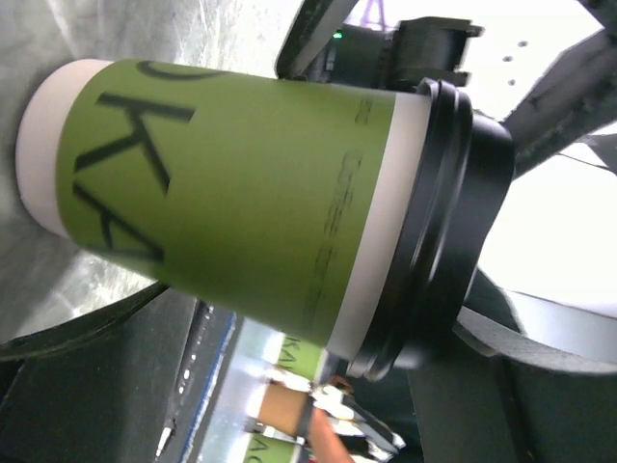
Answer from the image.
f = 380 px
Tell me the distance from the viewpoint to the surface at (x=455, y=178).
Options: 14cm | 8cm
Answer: 8cm
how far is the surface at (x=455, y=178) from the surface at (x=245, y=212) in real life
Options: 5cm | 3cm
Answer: 5cm
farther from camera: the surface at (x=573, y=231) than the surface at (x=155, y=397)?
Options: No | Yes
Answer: Yes
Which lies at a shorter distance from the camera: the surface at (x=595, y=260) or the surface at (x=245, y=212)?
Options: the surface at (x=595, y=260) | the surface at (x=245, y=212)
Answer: the surface at (x=245, y=212)
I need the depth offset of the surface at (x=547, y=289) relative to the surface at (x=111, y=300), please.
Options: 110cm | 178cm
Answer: 178cm
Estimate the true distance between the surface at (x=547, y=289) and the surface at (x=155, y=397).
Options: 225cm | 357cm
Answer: 225cm
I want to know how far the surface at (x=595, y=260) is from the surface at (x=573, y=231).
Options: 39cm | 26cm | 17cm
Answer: 26cm
